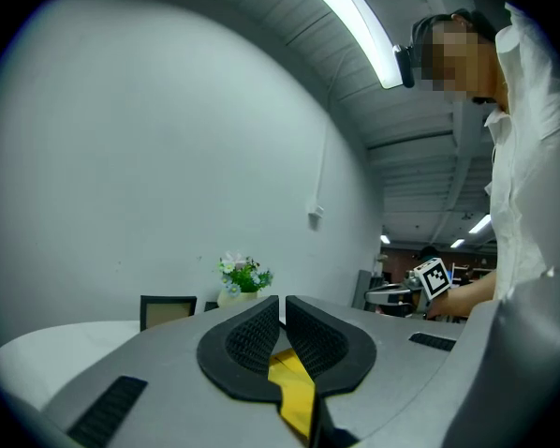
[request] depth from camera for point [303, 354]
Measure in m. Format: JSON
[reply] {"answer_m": 0.075}
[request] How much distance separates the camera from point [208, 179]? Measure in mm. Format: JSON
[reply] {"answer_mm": 443}
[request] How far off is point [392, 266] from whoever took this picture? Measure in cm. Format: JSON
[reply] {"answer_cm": 435.7}
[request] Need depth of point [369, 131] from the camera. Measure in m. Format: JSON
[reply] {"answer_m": 1.338}
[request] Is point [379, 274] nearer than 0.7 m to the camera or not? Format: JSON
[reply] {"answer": false}
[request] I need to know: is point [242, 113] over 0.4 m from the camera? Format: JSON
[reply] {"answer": true}
